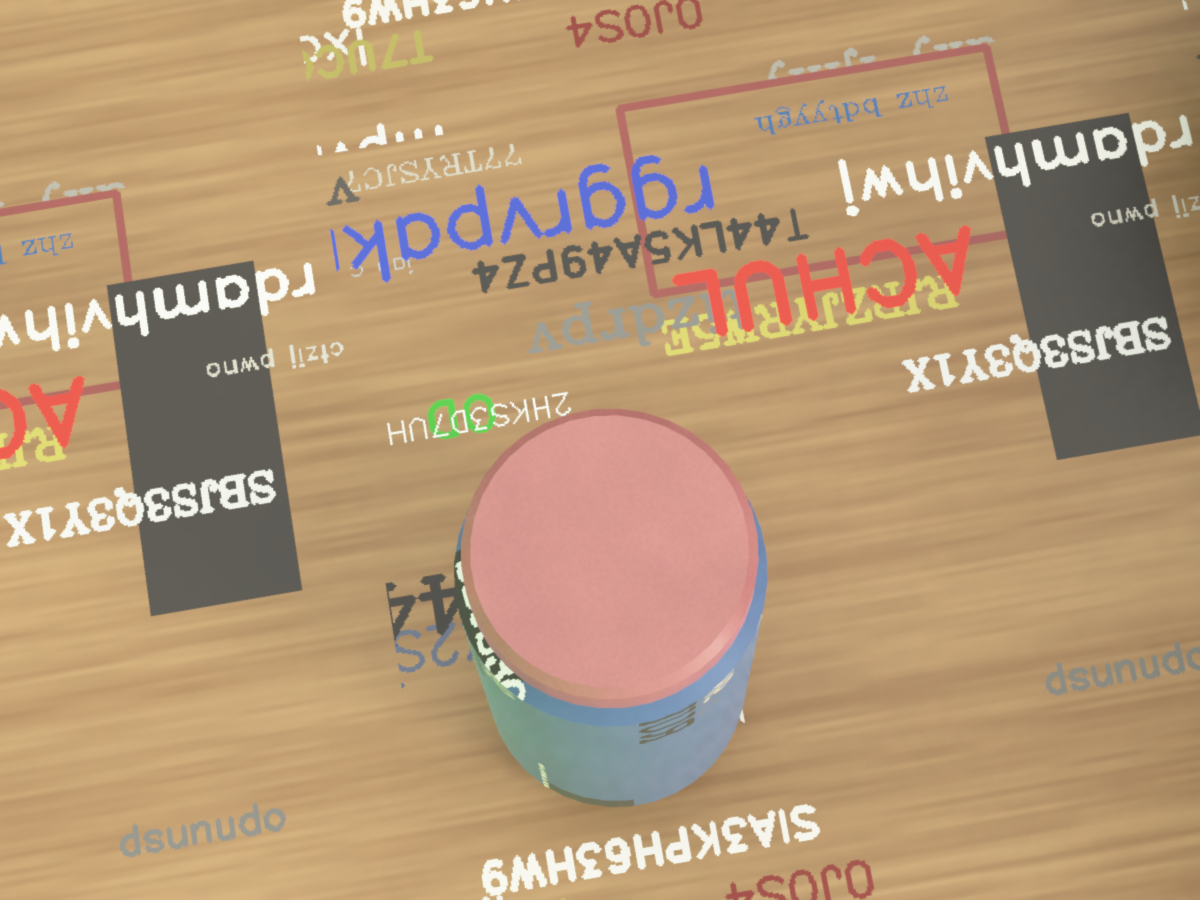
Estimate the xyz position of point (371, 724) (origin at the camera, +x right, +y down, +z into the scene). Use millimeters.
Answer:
(-58, 70, 698)

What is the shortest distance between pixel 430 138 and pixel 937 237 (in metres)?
0.138

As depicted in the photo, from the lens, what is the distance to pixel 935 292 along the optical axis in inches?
28.55

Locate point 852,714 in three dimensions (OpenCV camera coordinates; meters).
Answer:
(0.064, 0.067, 0.697)

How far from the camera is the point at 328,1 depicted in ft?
2.458

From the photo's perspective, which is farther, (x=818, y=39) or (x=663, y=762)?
(x=818, y=39)

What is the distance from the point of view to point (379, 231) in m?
0.732

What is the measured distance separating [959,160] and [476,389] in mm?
143

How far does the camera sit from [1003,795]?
2.266 ft

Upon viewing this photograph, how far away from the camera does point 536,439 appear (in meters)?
0.559

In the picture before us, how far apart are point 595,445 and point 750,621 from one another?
0.049 meters

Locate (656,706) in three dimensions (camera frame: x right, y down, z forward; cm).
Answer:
(1.2, 5.2, 56.2)

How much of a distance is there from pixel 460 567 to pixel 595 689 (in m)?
0.044

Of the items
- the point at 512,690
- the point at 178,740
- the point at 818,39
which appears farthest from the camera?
the point at 818,39

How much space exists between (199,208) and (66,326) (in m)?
0.047

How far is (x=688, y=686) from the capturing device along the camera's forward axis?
1.845 ft

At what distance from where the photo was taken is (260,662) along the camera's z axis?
0.702 meters

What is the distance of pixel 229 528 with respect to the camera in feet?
2.335

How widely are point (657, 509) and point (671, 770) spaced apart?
0.360 ft

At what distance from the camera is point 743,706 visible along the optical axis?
2.289 ft

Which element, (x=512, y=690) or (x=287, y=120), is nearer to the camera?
(x=512, y=690)

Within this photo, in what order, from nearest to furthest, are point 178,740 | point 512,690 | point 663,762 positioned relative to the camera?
point 512,690 → point 663,762 → point 178,740
